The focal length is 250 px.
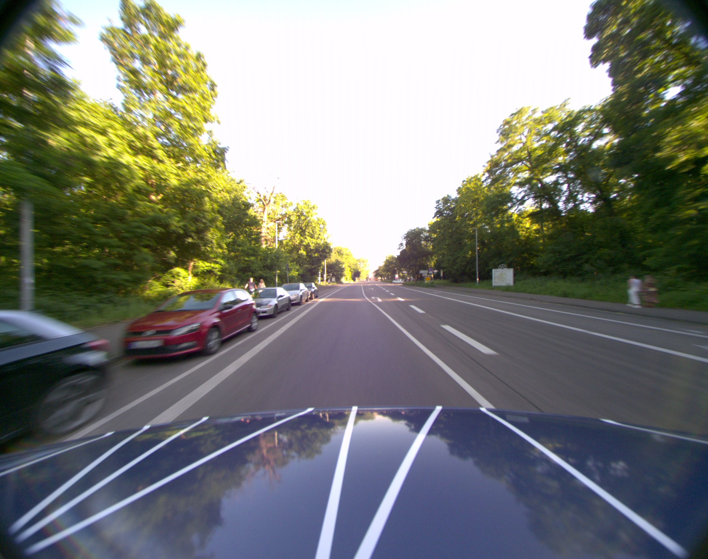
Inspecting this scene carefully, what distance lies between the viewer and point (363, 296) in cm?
2328

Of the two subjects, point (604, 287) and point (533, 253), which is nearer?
point (604, 287)

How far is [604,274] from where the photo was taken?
1853 cm

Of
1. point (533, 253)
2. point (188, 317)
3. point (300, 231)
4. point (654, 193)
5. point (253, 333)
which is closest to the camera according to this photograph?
point (188, 317)

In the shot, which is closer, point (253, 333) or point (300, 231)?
point (253, 333)

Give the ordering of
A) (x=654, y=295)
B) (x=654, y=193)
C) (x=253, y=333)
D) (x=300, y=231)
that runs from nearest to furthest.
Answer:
(x=253, y=333) → (x=654, y=295) → (x=654, y=193) → (x=300, y=231)

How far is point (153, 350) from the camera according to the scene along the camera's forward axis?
4.50 metres

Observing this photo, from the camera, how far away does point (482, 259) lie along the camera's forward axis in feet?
128

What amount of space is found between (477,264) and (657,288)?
2704 cm

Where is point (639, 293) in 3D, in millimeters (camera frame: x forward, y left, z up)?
(11774, -13448, -508)

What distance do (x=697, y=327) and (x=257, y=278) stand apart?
2931cm

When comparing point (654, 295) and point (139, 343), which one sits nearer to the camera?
point (139, 343)

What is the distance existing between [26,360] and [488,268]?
1675 inches

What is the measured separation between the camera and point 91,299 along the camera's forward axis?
10.1 meters

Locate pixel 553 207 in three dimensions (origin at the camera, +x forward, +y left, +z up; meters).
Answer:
(25.66, -20.48, 7.67)

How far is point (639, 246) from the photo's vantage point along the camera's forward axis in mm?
20324

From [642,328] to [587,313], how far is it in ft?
11.6

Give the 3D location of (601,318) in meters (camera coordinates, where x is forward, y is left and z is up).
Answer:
(10.16, -10.06, -1.49)

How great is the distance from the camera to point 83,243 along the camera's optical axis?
9.52 metres

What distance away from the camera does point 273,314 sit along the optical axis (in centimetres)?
1055

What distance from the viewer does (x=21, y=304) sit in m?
7.44

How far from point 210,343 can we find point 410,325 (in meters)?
6.06

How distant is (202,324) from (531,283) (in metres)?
28.4
